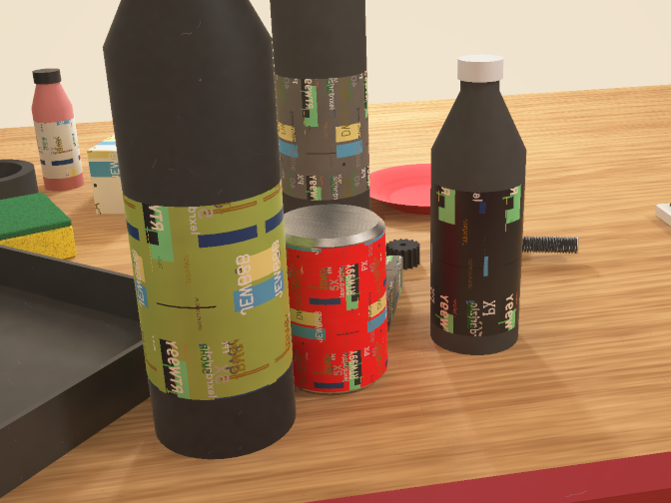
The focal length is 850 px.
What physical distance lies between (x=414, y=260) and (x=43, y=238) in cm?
33.8

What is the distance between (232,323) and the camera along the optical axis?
47.0 centimetres

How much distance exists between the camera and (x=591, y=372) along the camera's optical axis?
0.573m

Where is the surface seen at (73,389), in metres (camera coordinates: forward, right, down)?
(0.508, -0.154, 0.081)

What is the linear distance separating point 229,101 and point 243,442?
0.653ft

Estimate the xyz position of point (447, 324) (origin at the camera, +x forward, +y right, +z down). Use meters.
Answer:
(0.603, 0.080, 0.052)

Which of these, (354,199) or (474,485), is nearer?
(474,485)

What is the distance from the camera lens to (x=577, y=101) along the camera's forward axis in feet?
4.503

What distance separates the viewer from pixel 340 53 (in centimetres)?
76.8

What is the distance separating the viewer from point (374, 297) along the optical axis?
1.785 feet

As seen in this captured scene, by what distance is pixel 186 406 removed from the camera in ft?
1.606

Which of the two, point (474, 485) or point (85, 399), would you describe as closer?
point (474, 485)

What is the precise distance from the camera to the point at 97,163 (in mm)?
902

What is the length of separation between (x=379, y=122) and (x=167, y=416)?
33.46 inches

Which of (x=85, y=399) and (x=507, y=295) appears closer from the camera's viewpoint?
(x=85, y=399)

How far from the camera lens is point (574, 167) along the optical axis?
102.6 cm

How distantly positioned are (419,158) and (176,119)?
0.690 m
